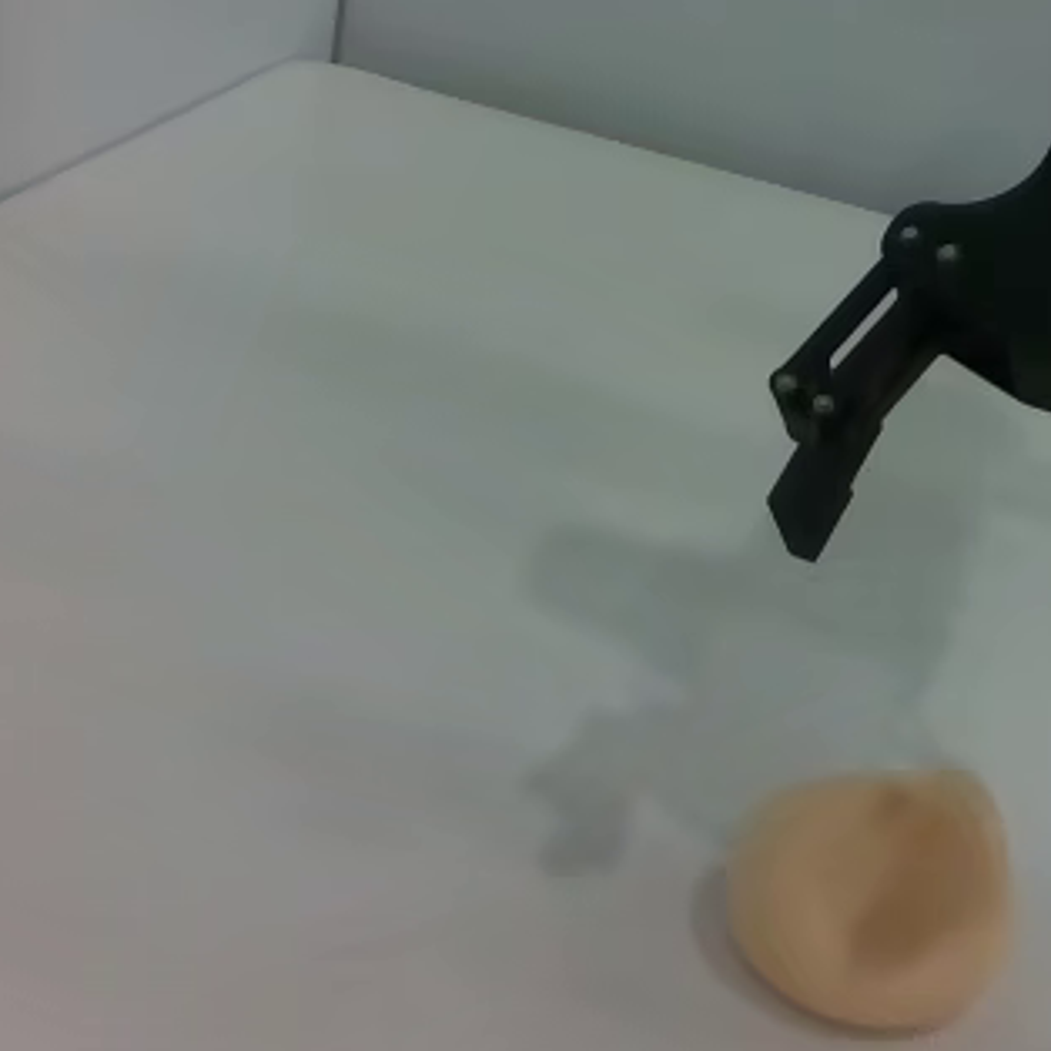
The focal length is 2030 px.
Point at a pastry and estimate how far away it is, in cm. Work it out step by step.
Location: (875, 898)
Edge pixels: (723, 916), (1010, 894)
Span in pixels = √((1010 − 723)² + (916 − 894)²) = 288 px
Actual span ≈ 6.2 cm
Depth = focal length × actual span ÷ span in pixels = 2030 × 6.2 ÷ 288 = 43.7 cm
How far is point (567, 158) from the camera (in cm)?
86.6
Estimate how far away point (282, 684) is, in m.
0.487
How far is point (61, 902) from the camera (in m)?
0.406
